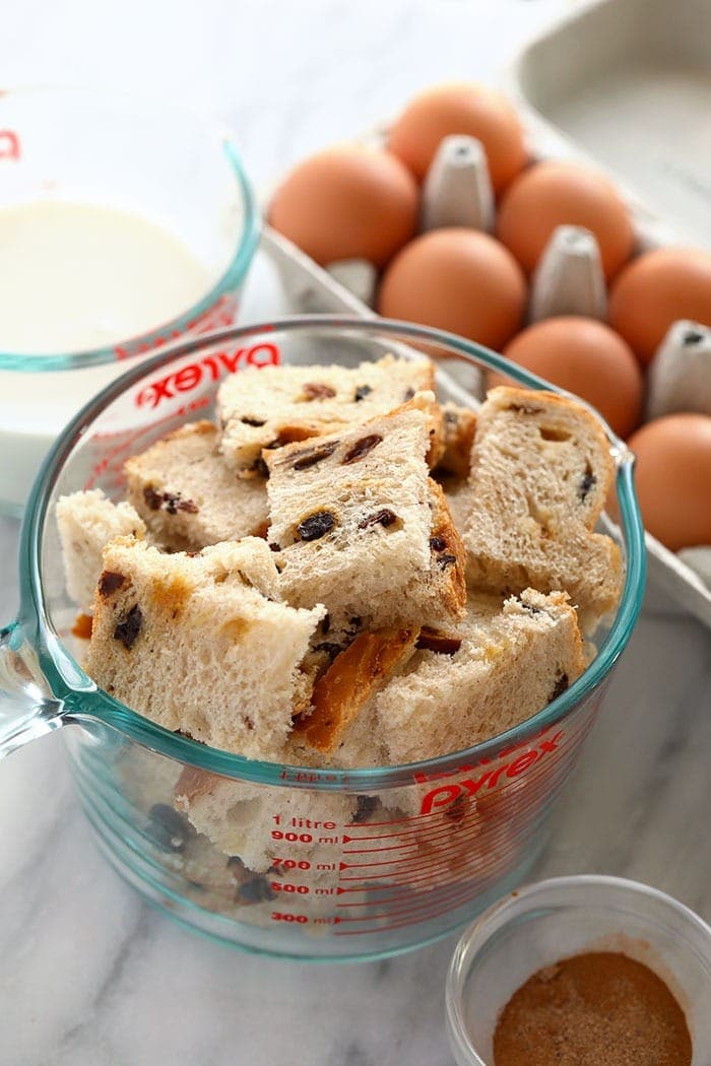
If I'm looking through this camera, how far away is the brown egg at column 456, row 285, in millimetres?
601 millimetres, roughly.
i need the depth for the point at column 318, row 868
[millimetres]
Estimated at 452 millimetres.
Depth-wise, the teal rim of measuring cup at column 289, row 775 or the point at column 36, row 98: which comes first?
Looks like the teal rim of measuring cup at column 289, row 775.
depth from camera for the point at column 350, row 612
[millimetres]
It's about 447 millimetres away.
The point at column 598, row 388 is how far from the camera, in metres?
The camera is 0.582 metres from the point at column 598, row 388.
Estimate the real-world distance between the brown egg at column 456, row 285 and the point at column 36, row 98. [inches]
approx 5.9 inches
